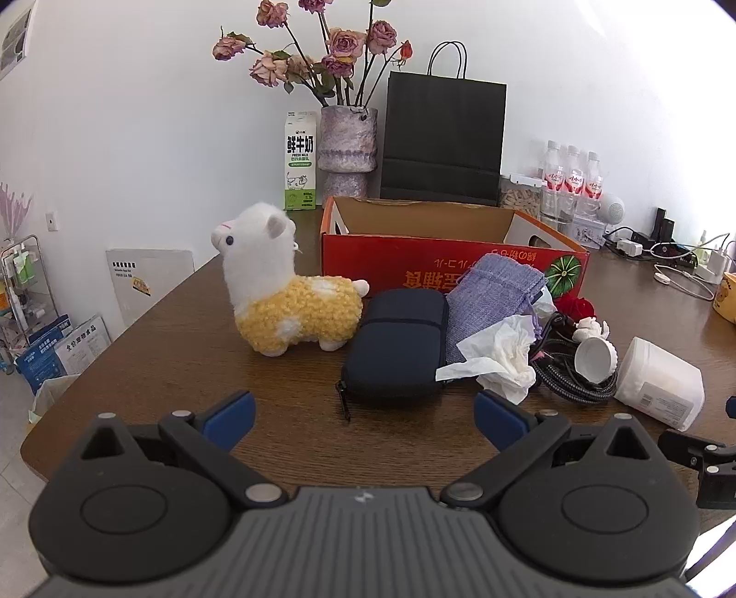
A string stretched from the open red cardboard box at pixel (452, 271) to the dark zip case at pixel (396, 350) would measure 15.8 cm.
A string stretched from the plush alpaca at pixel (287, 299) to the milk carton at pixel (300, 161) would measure 56.5 cm.
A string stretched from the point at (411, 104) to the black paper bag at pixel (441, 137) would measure 9.4 cm.
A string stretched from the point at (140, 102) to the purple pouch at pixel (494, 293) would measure 110.7 cm.
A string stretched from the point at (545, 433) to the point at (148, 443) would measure 10.9 cm.
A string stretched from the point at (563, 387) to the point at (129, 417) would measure 32.6 cm.
